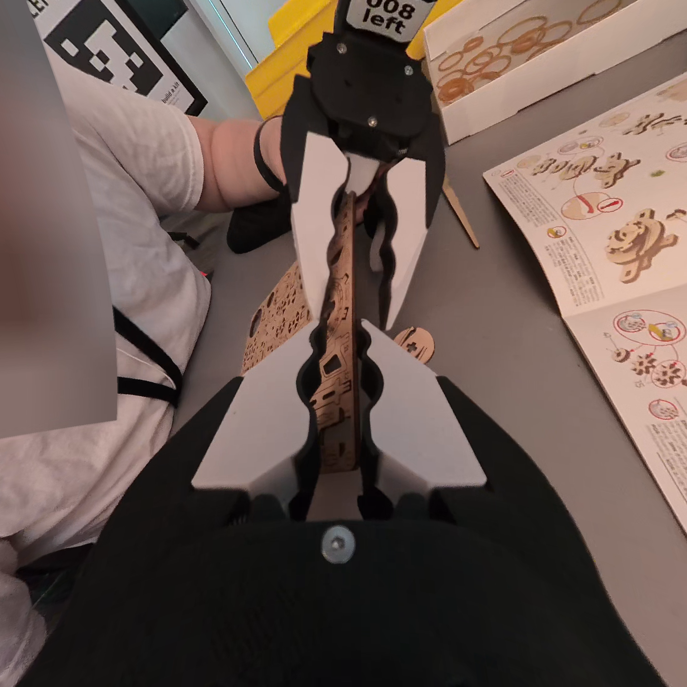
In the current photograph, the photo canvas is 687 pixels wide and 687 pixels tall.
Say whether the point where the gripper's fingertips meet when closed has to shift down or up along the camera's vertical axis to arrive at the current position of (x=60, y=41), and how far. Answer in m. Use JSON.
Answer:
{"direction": "up", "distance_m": 0.573}

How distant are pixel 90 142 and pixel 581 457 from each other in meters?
0.442

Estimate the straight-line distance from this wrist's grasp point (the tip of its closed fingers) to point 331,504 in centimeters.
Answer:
12.0

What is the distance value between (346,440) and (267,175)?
0.300 metres

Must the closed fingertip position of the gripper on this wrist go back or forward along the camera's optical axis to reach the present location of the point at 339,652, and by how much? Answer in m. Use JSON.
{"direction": "back", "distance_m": 0.114}

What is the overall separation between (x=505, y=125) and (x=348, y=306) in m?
0.244

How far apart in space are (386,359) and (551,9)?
425 mm

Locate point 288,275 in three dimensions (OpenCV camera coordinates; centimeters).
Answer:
(-4.7, -5.8, 24.8)

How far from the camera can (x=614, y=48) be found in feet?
0.693

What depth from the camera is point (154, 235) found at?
0.316 metres

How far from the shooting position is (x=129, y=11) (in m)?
0.618

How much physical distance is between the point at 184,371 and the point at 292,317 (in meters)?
0.196

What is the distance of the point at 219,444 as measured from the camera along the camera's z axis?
0.237 ft

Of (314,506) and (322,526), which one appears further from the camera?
(314,506)

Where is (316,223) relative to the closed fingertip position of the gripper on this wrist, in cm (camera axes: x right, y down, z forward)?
(-1.3, -5.2, 0.3)

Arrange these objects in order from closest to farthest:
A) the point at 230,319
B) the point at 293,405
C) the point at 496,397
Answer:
the point at 293,405, the point at 496,397, the point at 230,319

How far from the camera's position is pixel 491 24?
0.326 m

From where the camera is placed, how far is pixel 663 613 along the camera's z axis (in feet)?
0.345

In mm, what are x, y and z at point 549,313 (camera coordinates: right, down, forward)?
(120, -17, 169)

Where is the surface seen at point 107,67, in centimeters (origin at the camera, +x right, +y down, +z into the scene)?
(-50.4, -59.1, 61.6)

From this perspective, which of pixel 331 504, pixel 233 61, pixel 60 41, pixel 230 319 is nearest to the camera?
pixel 331 504

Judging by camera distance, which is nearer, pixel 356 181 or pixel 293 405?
pixel 293 405

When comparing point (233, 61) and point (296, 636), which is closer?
point (296, 636)

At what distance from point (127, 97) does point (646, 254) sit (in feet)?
1.500

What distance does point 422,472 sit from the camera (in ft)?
0.215

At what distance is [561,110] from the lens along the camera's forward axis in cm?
22.8

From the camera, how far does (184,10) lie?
3.147 ft
